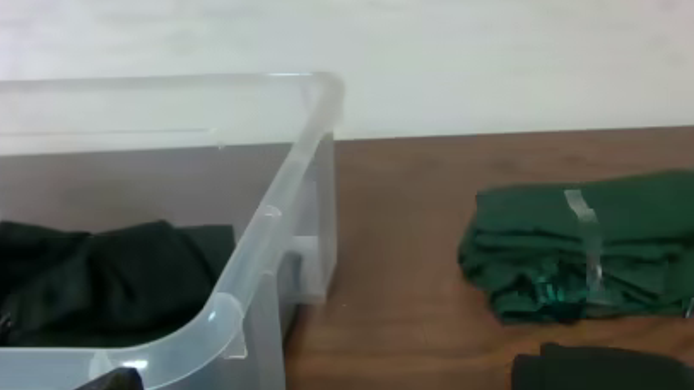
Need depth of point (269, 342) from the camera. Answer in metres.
0.27 m, roughly.
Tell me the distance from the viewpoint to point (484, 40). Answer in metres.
It's 0.57 m away.
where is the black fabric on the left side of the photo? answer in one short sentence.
it's inside the clear bin.
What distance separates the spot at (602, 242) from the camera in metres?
0.33 m, roughly.
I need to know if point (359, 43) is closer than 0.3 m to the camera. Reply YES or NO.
NO
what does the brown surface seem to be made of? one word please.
wood
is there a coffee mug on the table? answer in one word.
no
